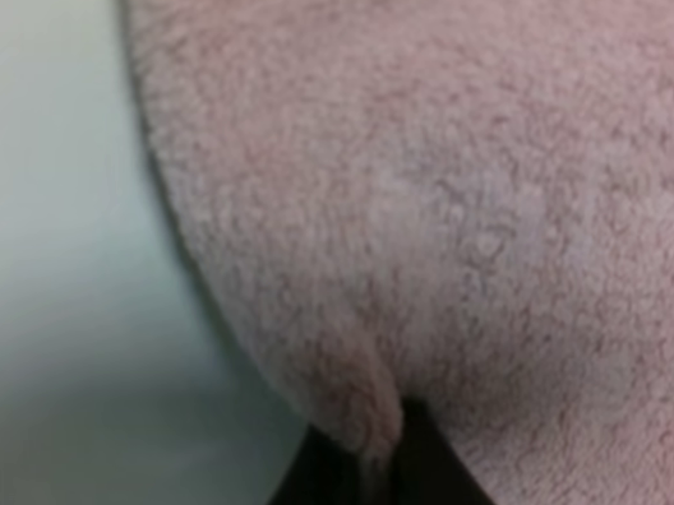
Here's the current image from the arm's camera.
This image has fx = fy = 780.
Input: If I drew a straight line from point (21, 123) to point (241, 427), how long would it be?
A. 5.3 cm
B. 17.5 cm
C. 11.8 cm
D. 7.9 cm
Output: A. 5.3 cm
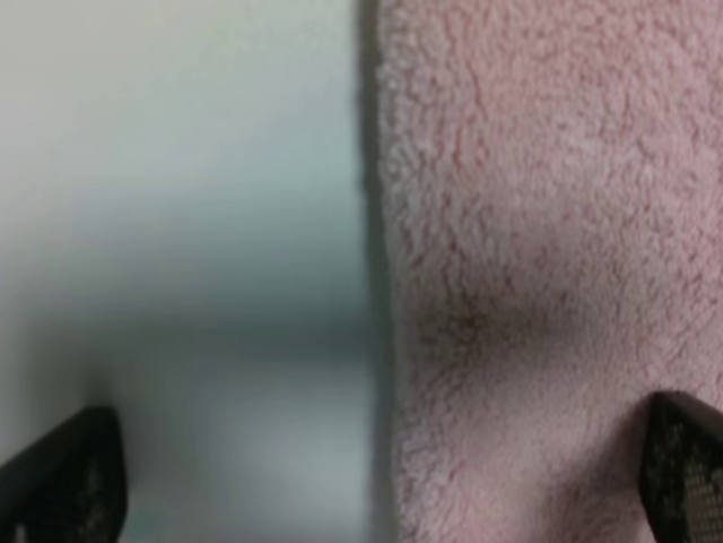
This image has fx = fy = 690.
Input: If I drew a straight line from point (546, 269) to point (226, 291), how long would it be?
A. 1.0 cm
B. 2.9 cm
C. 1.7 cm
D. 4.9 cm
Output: D. 4.9 cm
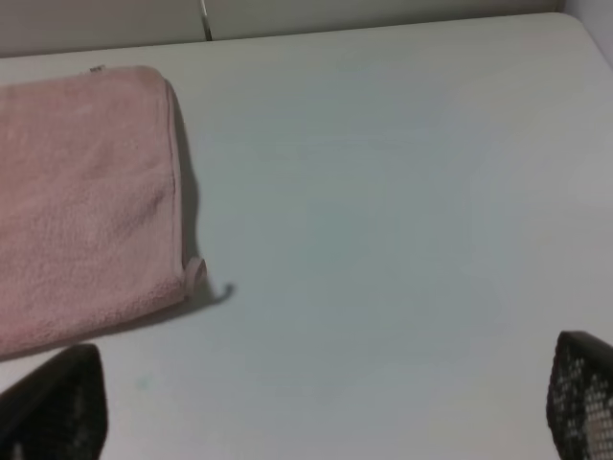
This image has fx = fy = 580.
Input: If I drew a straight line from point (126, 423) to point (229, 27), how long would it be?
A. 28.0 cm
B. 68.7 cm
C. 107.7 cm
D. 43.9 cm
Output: D. 43.9 cm
